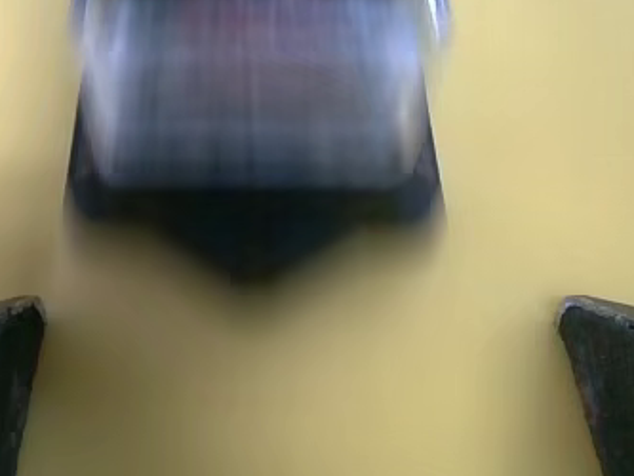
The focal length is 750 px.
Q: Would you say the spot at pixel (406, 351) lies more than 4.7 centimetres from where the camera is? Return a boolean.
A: True
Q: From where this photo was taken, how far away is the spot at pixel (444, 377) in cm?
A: 9.9 centimetres
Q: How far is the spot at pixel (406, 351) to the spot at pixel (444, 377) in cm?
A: 0.6 centimetres
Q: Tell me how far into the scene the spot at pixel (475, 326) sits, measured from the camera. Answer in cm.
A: 10.3 centimetres
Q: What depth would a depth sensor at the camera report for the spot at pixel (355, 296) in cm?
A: 10.1 centimetres
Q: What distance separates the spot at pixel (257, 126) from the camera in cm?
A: 8.8 centimetres
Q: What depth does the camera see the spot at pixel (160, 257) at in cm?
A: 10.0 centimetres
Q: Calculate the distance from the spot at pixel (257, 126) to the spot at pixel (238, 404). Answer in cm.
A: 3.5 centimetres
